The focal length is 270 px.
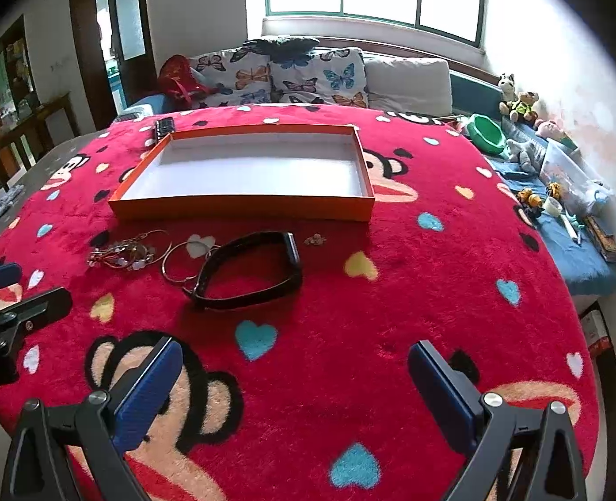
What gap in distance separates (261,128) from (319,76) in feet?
4.568

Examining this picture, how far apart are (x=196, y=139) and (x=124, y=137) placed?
0.259 m

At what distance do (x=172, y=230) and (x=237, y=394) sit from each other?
18.5 centimetres

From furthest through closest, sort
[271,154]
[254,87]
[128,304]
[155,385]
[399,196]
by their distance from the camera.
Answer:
[254,87] → [271,154] → [399,196] → [128,304] → [155,385]

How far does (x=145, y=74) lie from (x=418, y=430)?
9.917 feet

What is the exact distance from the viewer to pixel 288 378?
16.6 centimetres

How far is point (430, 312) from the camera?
202 millimetres

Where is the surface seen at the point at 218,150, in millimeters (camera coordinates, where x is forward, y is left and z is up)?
(381, 136, 155)

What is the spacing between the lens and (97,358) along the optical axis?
6.26 inches

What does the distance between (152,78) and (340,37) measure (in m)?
1.624

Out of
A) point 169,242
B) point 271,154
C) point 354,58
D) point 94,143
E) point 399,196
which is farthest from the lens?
point 354,58

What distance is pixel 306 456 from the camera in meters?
0.129

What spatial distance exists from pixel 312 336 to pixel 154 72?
2.371 meters

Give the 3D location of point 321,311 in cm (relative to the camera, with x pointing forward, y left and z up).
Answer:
(20.3, -1.0, -4.6)

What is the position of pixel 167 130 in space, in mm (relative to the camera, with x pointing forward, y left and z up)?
(431, 264, 233)

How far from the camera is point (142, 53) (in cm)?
173.2

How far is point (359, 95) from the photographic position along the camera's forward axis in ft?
4.897

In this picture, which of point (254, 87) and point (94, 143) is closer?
point (94, 143)

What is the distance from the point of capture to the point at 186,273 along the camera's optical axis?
0.734 feet

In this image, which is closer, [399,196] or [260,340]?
[260,340]

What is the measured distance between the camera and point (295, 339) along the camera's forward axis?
0.610 feet

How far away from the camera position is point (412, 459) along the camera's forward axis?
125mm

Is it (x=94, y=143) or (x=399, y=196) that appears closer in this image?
(x=399, y=196)
